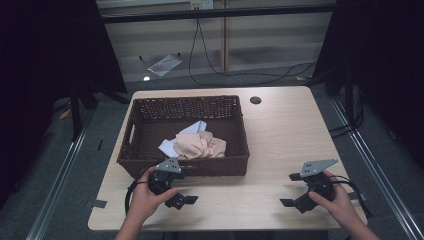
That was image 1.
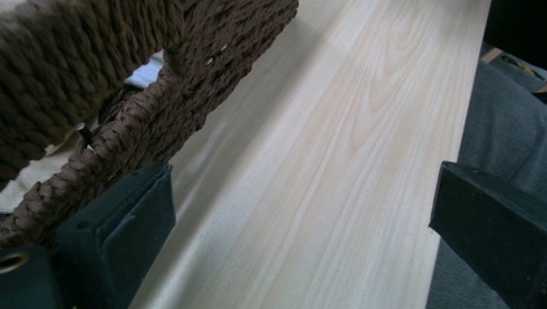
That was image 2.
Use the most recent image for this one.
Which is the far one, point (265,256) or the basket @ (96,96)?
Point (265,256) is the more distant one.

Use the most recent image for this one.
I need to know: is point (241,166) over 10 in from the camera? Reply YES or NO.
NO

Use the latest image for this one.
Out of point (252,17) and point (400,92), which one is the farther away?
Point (400,92) is more distant.

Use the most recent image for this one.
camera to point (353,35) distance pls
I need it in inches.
Estimated at 9.5 in.

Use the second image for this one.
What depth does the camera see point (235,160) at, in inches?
Depth: 6.6 in.

